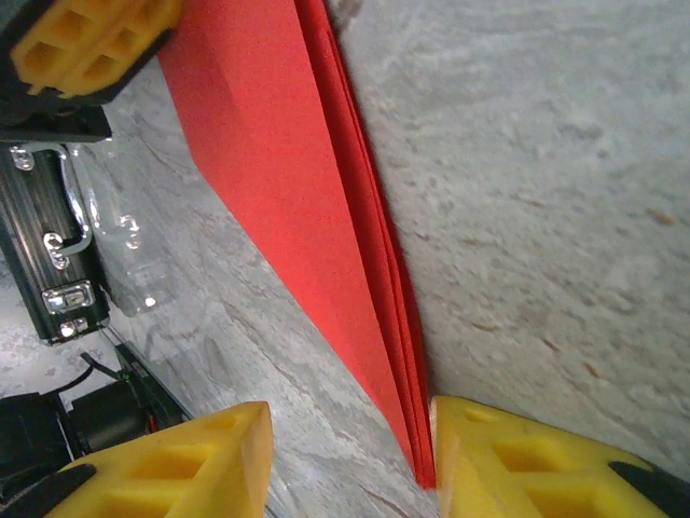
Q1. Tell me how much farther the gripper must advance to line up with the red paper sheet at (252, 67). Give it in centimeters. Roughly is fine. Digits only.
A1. 5

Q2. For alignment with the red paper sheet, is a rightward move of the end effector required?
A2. no

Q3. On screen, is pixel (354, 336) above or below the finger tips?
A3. above

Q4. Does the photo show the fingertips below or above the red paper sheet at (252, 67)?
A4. below

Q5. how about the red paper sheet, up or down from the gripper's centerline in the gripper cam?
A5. up

